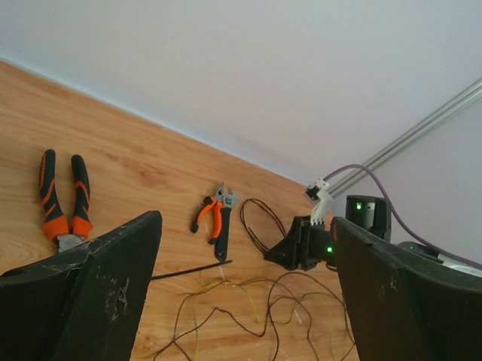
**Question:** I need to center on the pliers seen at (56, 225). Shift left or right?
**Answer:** left

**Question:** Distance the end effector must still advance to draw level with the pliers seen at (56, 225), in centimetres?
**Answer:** 9.9 centimetres

